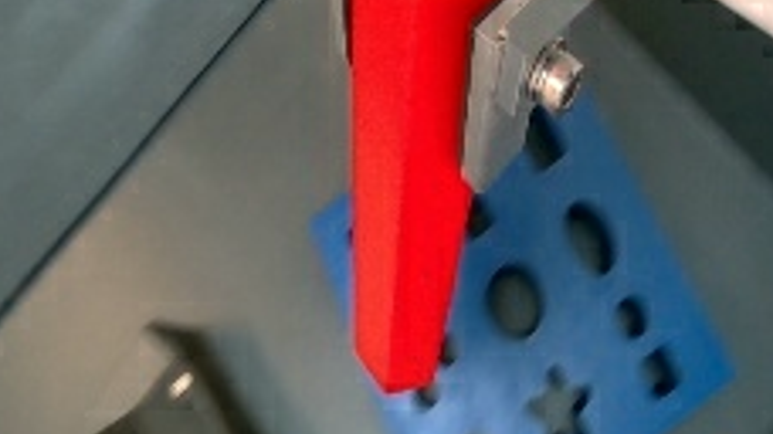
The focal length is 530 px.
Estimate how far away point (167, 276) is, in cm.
49.5
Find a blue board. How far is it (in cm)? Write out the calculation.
Location: (506, 374)
Opposite edges: (385, 408), (672, 255)
Apparent span = √((672 − 385)² + (408 − 255)²) = 325 px
Actual span ≈ 22.4 cm
Distance from the camera = focal length × actual span ÷ apparent span = 530 × 22.4 ÷ 325 = 36.5 cm
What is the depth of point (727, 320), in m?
0.410
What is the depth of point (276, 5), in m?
0.530
